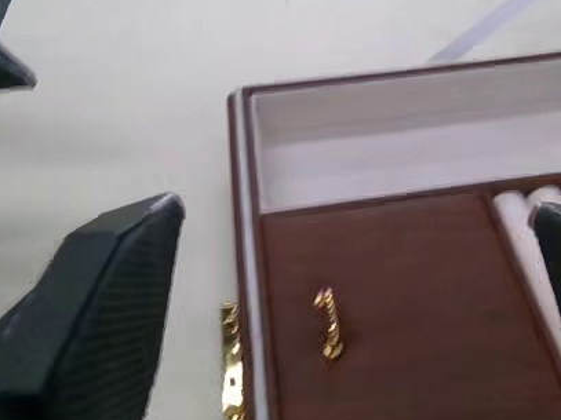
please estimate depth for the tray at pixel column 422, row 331 15 cm
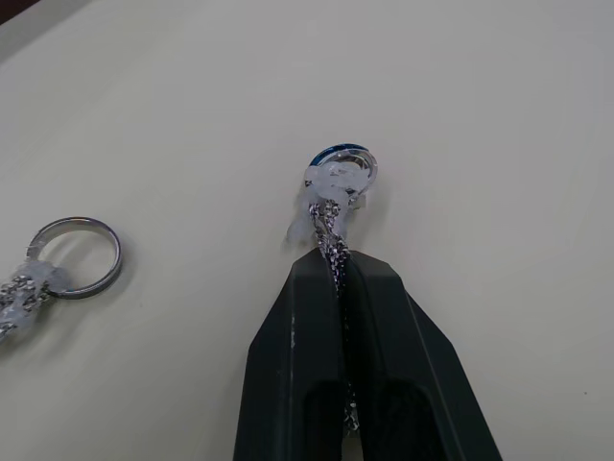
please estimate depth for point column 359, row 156 11 cm
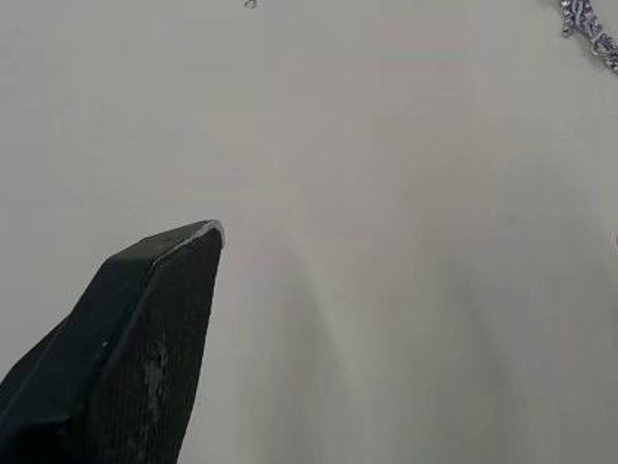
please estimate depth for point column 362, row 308 14 cm
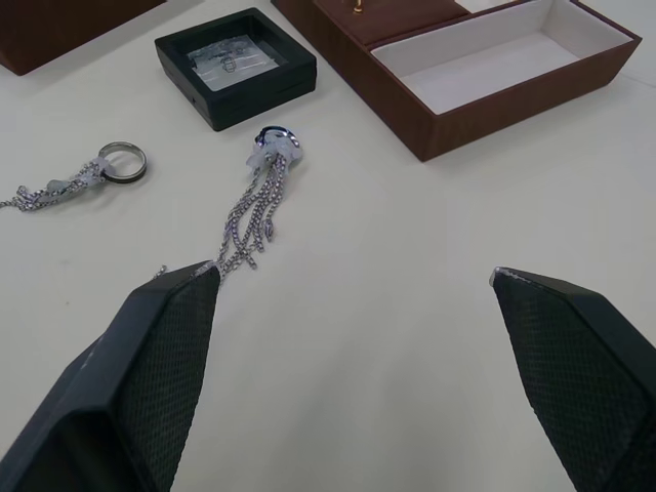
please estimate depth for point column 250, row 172 20 cm
